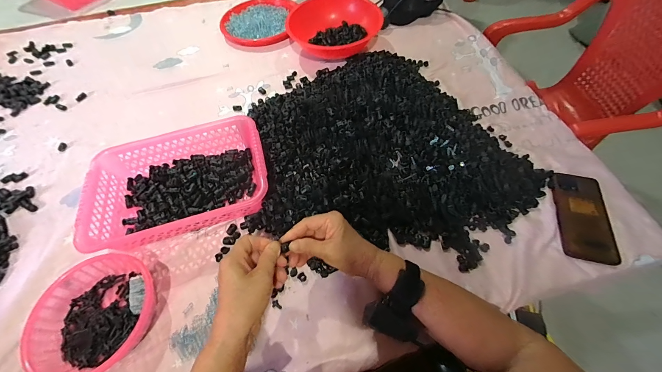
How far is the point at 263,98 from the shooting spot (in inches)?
27.71

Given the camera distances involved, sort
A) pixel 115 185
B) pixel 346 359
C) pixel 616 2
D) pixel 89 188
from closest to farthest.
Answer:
pixel 346 359 < pixel 89 188 < pixel 115 185 < pixel 616 2

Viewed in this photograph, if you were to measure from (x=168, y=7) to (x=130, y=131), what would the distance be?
605 mm

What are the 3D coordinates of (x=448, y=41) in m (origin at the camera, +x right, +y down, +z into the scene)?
(0.329, -0.404, 0.786)

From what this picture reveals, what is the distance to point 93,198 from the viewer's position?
1.594ft

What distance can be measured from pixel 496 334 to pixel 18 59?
1.401 meters

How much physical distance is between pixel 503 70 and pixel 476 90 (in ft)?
0.375

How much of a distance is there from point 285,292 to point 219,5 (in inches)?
39.96

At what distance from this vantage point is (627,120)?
61.9cm

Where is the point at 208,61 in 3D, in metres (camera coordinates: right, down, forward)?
(-0.351, -0.357, 0.806)

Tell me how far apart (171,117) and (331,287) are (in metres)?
0.565

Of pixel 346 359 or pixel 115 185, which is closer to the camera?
pixel 346 359

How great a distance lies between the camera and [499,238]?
1.535 feet

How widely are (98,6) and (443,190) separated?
138.0cm

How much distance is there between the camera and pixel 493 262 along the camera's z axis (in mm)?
446

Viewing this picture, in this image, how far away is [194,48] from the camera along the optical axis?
837mm

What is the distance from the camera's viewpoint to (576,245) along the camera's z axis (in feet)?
1.489

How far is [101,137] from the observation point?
0.658 meters

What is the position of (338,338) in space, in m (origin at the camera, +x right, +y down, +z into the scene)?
(0.011, 0.220, 0.405)

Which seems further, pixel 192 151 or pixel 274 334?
pixel 192 151

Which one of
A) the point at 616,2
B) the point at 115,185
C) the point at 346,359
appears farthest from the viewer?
the point at 616,2

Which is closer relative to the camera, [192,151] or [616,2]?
[192,151]

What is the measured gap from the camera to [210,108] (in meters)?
0.692
